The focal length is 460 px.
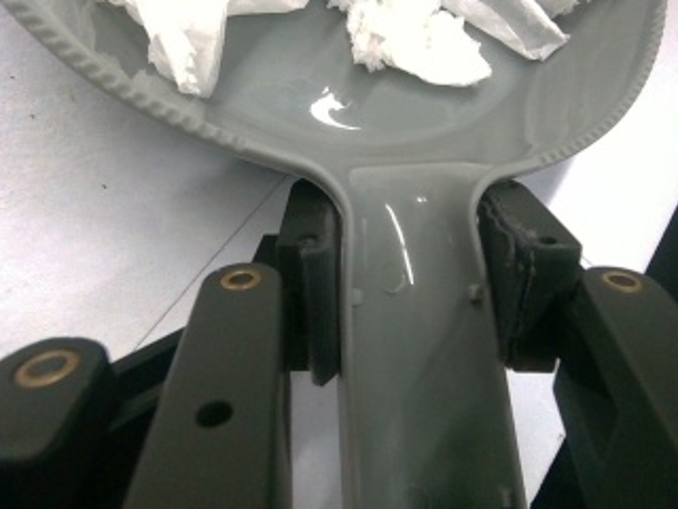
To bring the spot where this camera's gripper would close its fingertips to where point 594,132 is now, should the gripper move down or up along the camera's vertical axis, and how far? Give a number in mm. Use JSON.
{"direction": "up", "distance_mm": 25}

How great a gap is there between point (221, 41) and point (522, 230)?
7.7 centimetres

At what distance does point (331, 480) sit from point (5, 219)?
3.69 inches

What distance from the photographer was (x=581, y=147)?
0.104m

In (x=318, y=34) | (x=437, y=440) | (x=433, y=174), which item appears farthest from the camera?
(x=318, y=34)

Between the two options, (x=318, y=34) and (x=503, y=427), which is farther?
(x=318, y=34)

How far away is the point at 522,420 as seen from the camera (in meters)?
0.124

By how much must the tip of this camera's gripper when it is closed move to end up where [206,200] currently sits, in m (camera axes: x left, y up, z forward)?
(0.045, 0.009, 0.008)

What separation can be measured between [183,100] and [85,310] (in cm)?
5.1

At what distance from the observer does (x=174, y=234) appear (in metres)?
0.112

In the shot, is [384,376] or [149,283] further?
[149,283]

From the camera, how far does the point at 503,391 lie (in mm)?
81

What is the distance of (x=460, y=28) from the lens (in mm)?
129

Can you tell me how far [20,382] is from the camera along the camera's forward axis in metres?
0.057

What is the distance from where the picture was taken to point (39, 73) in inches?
4.41

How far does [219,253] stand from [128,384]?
0.158ft

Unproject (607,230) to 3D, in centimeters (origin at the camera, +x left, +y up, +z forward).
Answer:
(-8.6, 0.8, 14.1)

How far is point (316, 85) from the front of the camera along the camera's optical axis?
11.8 cm

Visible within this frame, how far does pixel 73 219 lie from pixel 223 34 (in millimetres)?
54

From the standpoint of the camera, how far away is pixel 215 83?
10.4cm

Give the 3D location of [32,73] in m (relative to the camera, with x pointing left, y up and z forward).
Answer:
(0.071, 0.042, 0.112)

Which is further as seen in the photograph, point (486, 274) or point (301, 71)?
point (301, 71)

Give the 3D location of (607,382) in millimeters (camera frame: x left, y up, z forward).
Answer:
(-38, -18, 63)

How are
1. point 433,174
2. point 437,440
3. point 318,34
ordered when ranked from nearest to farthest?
point 437,440 < point 433,174 < point 318,34

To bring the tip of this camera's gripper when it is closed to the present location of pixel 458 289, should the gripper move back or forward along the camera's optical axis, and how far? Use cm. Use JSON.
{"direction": "back", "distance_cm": 2.0}

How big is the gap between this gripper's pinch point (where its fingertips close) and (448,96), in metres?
0.046

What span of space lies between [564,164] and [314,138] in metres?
0.083
